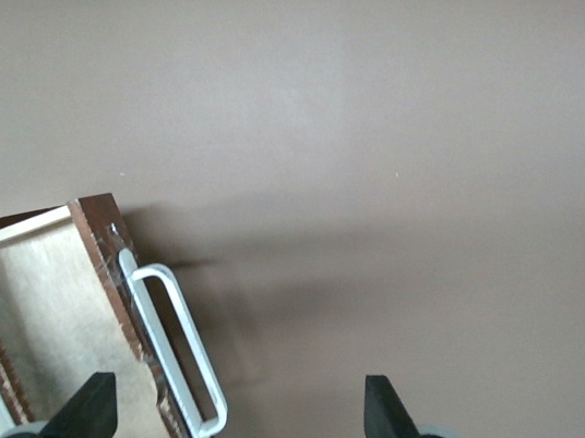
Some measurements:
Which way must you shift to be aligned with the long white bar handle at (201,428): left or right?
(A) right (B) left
B
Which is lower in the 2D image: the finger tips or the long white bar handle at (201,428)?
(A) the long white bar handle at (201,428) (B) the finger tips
A
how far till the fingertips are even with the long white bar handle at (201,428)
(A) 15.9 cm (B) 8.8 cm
A
